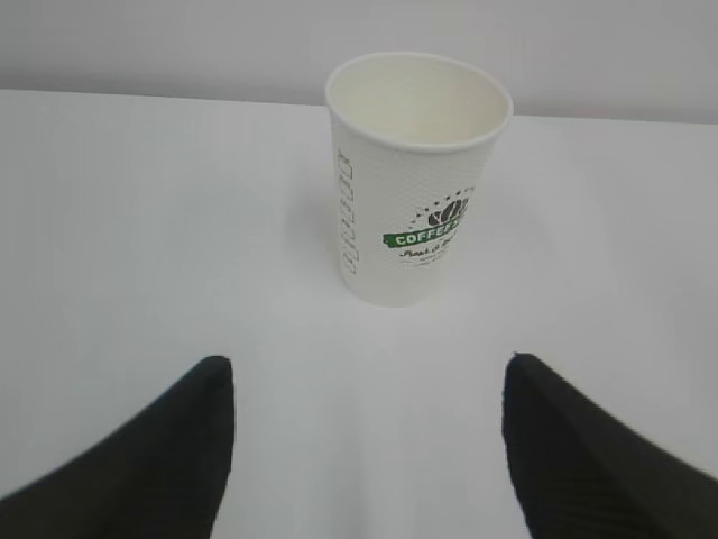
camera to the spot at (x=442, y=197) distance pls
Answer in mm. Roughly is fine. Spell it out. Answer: Two hundred sixty-two millimetres.
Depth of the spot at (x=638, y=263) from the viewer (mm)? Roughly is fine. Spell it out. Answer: Four hundred fifteen millimetres.
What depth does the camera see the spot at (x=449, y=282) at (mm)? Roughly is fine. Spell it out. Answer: Three hundred sixty-eight millimetres.
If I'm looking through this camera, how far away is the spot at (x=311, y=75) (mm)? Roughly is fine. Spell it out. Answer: Five hundred forty-one millimetres.
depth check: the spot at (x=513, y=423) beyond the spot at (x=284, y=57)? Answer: No.
